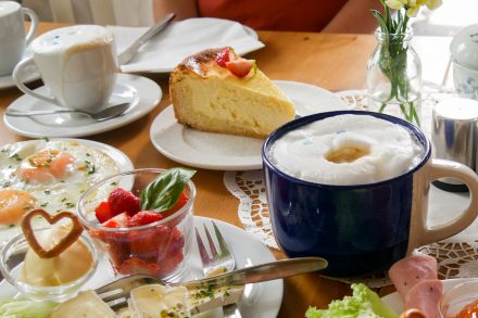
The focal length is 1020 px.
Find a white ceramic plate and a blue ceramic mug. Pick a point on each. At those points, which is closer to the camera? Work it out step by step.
White ceramic plate: at (230, 144), depth ≈ 90.7 cm
Blue ceramic mug: at (361, 206), depth ≈ 66.4 cm
Compare the depths: 66.4 < 90.7
Closer to the camera: blue ceramic mug
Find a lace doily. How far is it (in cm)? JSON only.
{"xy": [452, 253], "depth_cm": 74.4}
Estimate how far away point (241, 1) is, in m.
1.251
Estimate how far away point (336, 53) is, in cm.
109.7
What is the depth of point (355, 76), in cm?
103.3
